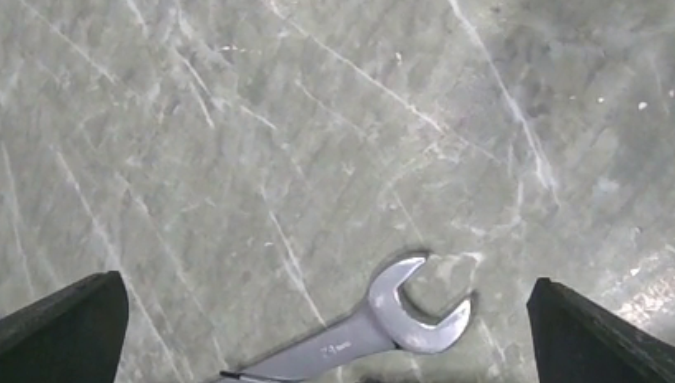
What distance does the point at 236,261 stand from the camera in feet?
1.206

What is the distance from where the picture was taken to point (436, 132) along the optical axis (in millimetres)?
306

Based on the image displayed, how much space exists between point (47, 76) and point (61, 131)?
0.029 meters

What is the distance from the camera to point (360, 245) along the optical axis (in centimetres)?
33.7

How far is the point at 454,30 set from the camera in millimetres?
290

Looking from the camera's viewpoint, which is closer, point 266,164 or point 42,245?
point 266,164

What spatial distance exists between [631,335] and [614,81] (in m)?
0.188

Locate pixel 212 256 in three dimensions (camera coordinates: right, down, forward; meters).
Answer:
(-0.065, 0.034, 0.373)

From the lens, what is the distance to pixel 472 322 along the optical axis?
0.326 metres

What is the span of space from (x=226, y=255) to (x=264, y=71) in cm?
9.9

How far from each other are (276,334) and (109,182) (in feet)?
0.396

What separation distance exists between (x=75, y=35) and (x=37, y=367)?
0.952 ft

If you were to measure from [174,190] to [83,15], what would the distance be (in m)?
0.098

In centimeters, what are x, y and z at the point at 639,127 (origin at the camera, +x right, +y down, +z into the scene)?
(11.7, -2.5, 27.3)

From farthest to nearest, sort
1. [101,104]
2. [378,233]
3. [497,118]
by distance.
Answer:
[101,104] → [378,233] → [497,118]

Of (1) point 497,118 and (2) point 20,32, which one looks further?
(2) point 20,32

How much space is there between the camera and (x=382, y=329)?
339mm

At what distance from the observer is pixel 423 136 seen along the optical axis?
308mm

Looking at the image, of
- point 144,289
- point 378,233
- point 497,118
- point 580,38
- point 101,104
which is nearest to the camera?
point 580,38

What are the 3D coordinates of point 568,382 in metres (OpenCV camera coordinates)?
(0.040, 0.033, 0.121)

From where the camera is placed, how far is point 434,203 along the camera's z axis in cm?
31.6

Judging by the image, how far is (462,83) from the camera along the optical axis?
0.969ft

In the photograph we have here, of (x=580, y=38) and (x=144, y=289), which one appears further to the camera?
(x=144, y=289)
